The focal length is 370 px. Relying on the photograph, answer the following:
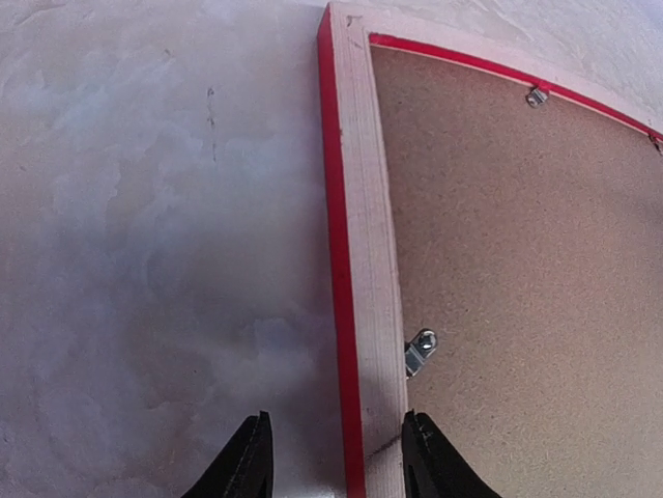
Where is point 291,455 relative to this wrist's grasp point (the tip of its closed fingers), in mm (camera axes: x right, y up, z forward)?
(-15, -18, 14)

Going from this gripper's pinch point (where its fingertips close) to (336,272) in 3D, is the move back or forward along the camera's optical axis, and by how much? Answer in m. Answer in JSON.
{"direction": "forward", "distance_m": 0.024}

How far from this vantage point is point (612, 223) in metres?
0.16

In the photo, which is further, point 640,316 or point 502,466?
point 640,316

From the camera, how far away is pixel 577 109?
17.1 centimetres

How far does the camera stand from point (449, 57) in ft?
0.46

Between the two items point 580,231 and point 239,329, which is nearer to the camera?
point 239,329

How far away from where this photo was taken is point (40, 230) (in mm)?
98

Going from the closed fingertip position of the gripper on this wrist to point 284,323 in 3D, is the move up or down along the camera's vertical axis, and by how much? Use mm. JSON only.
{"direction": "up", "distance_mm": 27}

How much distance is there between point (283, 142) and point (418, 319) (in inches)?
3.04

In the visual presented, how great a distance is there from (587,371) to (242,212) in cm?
16.8

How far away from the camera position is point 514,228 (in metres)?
0.14

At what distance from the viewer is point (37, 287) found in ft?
0.31

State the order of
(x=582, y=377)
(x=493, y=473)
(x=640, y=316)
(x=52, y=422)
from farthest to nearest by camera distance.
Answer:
1. (x=640, y=316)
2. (x=582, y=377)
3. (x=493, y=473)
4. (x=52, y=422)

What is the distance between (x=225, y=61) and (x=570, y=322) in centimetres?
18.4

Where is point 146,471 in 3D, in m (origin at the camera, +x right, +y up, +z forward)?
(-0.061, -0.073, 0.094)

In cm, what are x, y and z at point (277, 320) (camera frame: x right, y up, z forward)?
(-1.8, -2.3, 11.5)

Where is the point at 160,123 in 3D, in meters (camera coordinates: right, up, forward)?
(-0.062, 0.045, 0.116)

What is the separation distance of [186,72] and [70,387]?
0.12 meters

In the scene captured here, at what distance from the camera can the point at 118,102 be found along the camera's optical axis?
0.370ft

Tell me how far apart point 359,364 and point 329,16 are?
0.408ft

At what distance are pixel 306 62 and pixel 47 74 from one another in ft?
0.36

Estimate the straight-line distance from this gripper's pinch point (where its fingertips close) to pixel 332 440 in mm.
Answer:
23

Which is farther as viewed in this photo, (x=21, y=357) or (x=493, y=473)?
(x=493, y=473)

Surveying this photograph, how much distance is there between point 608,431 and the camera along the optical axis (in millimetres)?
138

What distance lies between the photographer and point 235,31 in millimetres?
131

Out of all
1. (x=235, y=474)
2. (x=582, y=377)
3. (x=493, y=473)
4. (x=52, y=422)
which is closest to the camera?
(x=235, y=474)
